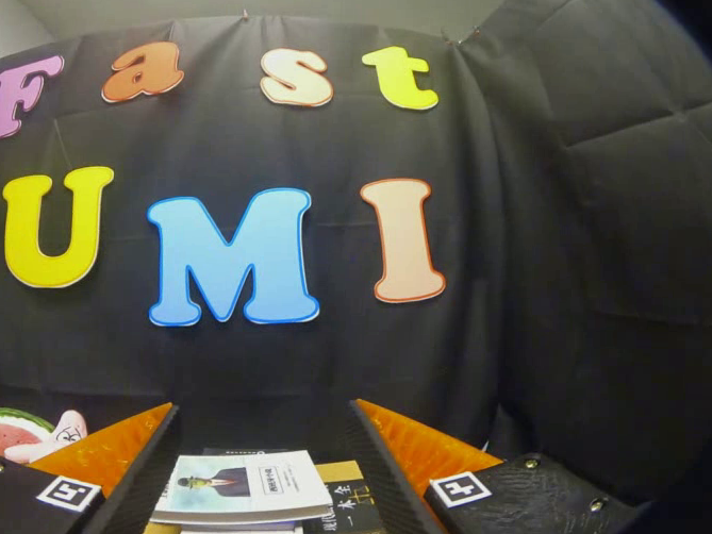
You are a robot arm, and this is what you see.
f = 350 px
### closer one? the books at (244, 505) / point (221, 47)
The books at (244, 505)

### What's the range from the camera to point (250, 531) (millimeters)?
Around 323 mm

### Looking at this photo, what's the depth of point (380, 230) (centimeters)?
Around 77.6 cm

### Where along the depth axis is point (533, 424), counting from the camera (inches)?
Around 27.2 in

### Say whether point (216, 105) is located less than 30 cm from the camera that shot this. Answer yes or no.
No

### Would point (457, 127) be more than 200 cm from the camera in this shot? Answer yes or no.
No

